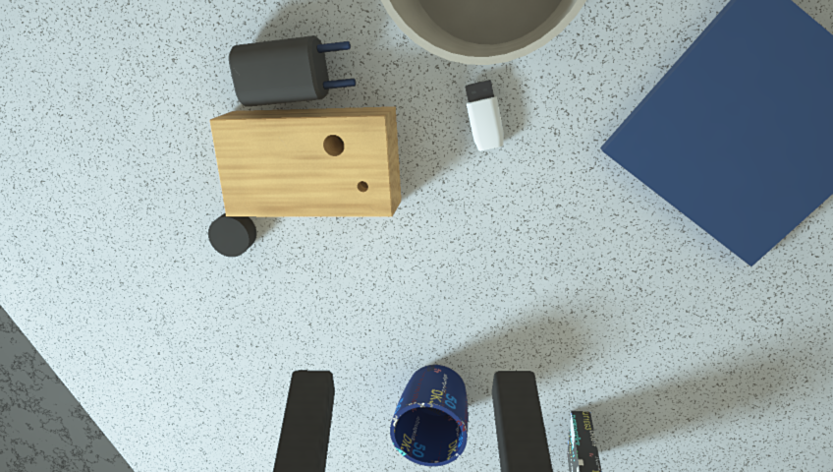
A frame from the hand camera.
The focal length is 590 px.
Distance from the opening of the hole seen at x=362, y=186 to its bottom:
0.3 in
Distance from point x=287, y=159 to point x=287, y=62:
2.0 in
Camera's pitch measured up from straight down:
23 deg
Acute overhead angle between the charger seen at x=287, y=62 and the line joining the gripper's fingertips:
7 deg
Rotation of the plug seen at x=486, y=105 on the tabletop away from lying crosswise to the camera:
76 deg
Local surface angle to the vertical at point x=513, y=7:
90 deg
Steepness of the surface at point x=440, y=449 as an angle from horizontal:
88 deg
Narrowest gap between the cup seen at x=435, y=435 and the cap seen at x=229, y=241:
5.2 in
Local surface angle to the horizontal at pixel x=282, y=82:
1 deg
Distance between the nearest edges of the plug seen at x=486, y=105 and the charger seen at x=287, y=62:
2.3 in
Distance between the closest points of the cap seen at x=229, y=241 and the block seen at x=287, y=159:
0.3 in
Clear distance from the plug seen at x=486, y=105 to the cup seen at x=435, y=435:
5.7 in
